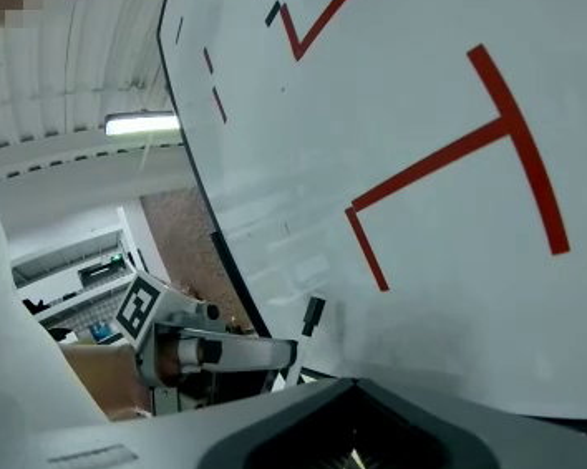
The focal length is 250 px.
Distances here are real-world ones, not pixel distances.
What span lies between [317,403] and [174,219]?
218.18 inches

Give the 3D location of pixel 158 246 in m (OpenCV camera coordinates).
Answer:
(-3.075, 0.230, 5.629)

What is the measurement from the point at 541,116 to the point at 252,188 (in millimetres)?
318

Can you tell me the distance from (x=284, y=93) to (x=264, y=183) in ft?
0.370

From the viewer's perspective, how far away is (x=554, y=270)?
90 mm

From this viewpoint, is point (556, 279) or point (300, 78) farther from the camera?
point (300, 78)

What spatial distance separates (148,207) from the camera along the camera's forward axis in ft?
18.749

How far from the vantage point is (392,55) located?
0.136m

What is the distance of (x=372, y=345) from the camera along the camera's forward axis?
0.247 meters

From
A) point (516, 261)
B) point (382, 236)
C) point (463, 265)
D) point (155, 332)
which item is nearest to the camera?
point (516, 261)

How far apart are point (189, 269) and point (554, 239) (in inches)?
212.37

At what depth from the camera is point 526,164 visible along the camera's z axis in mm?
92

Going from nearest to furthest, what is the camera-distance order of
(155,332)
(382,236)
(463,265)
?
(463,265) → (382,236) → (155,332)

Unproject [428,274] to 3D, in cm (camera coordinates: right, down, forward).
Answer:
(9.8, 2.9, 16.4)

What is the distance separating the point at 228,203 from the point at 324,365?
1.022 ft

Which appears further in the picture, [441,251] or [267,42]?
[267,42]

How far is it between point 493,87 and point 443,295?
0.467 ft

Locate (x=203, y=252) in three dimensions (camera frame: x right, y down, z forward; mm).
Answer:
(-1656, 317, 4636)

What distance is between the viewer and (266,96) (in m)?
0.261

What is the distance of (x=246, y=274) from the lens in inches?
19.25

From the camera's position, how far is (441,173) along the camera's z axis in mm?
135

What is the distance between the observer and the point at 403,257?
179mm

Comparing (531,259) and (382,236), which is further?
(382,236)
